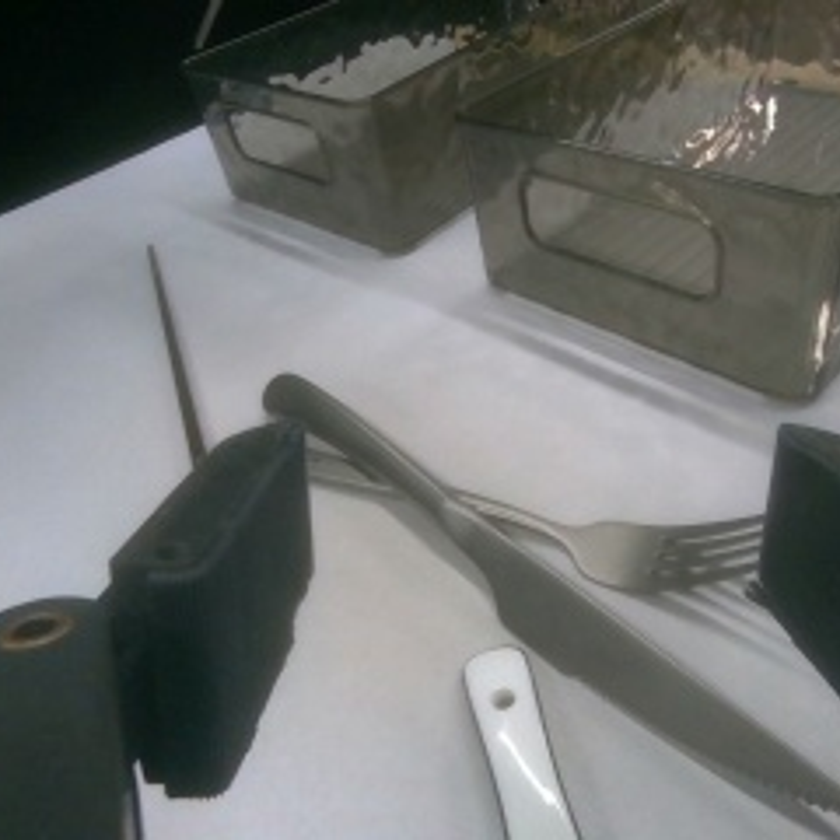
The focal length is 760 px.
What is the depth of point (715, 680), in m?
0.192
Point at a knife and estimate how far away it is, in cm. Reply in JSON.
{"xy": [568, 621], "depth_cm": 20.8}
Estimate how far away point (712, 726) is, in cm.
18.1
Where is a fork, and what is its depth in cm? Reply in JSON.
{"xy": [638, 551], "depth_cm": 22.2}
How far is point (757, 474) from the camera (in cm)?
23.7
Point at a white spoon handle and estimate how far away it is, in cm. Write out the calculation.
Position in the image: (516, 743)
Endpoints: (486, 758), (547, 740)
Span in the image = sqrt((547 - 486)^2 + (758 - 740)^2) = 64 px
True span ≈ 1.5 cm
Depth = focal length * true span / span in the image = 760 * 1.5 / 64 = 17.8 cm
